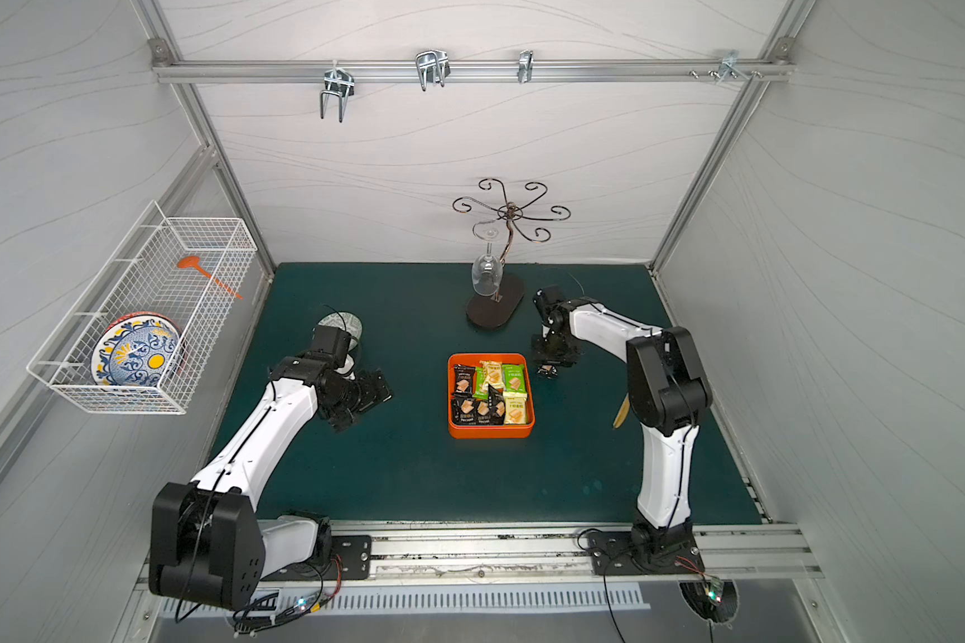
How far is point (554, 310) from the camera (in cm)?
79.7
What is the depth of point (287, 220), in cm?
114.8
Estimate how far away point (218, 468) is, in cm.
44.2
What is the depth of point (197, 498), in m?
0.428
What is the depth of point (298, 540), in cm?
60.1
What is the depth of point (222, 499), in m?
0.419
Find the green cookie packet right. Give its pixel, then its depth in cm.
(513, 375), 96.7 cm
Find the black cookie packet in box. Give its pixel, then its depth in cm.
(464, 408), 90.7 cm
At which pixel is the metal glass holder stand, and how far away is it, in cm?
(512, 288), 111.2 cm
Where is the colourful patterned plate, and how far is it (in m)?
(157, 356), 0.635 m
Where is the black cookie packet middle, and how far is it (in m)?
(496, 396), 0.921 m
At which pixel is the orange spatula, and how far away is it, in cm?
(191, 262), 79.2 cm
